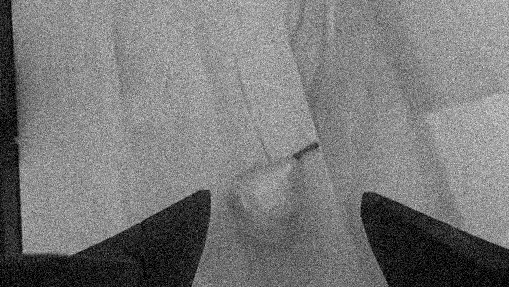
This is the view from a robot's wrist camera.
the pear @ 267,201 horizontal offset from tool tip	Left by 9 mm
